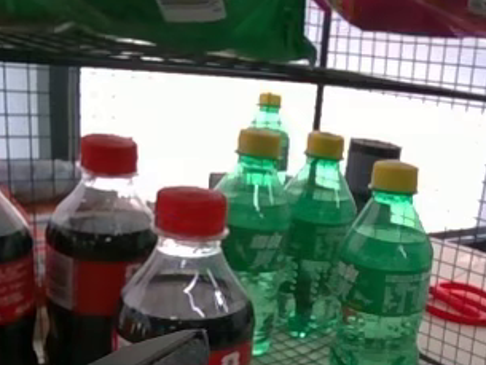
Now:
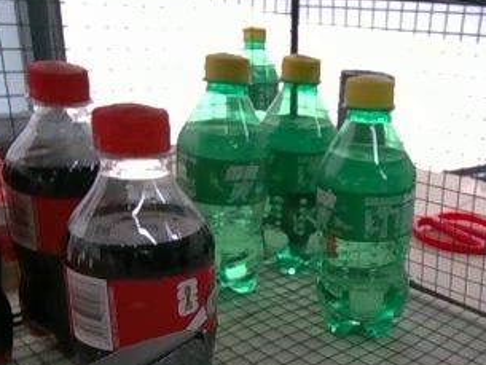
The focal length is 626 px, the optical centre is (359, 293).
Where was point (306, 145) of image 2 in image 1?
[325, 217]
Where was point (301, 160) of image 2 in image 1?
[320, 230]
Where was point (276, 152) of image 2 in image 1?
[296, 221]
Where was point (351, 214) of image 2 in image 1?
[371, 288]
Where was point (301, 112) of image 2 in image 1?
[320, 183]
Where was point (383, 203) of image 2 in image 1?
[402, 280]
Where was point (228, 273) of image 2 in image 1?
hidden
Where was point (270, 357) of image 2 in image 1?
out of view
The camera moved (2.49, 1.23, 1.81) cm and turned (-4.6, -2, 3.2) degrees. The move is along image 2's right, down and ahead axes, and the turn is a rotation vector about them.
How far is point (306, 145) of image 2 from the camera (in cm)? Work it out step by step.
Same point in image 1: (325, 217)
Lens distortion: small
Corrected for the turn = (325, 217) rotated by (4.6, 2, -3.2) degrees = (341, 167)
Disparity in x = 341 − 306 = 35 px
Pixels from centre = 341 − 359 = -18 px
Depth = (focal length × move right − pixels from centre × move ahead) ÷ disparity = (626 × 2.49 − (-18) × 1.81) ÷ 35 = (1558.74 − (-32.58)) ÷ 35 = 1591.32 ÷ 35 = 45.5 cm
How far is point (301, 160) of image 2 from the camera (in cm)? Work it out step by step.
Same point in image 1: (320, 230)
Lens distortion: small
Corrected for the turn = (320, 230) rotated by (4.6, 2, -3.2) degrees = (337, 181)
Disparity in x = 337 − 301 = 36 px
Pixels from centre = 337 − 359 = -22 px
Depth = (focal length × move right − pixels from centre × move ahead) ÷ disparity = (626 × 2.49 − (-22) × 1.81) ÷ 36 = (1558.74 − (-39.82)) ÷ 36 = 1598.56 ÷ 36 = 44.4 cm
